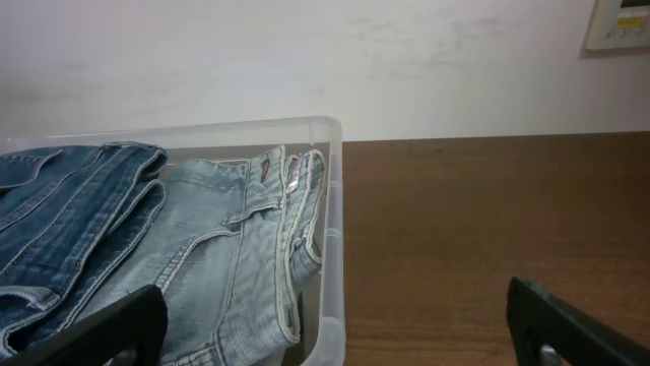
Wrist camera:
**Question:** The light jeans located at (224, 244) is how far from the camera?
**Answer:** Looks like 24.6 cm.

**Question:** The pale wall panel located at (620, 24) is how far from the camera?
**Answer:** Looks like 47.3 cm.

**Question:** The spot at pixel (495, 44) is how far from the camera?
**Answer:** Looks like 51.0 cm.

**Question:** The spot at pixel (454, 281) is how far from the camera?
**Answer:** Looks like 31.7 cm.

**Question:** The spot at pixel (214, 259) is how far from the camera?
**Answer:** Looks like 23.7 cm.

